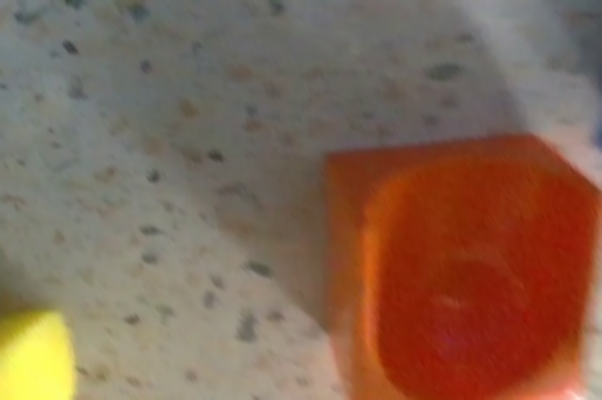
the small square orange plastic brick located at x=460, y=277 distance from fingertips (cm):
2.0
